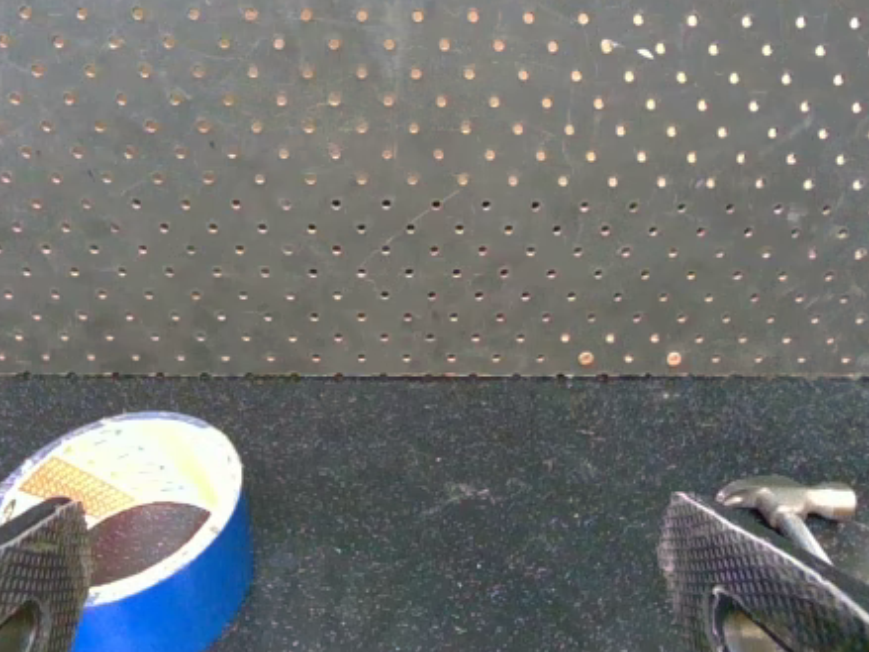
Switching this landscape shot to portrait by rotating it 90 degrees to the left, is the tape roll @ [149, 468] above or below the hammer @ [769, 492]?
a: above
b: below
b

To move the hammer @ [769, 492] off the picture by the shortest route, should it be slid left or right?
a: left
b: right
b

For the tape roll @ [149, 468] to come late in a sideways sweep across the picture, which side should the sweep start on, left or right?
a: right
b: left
a

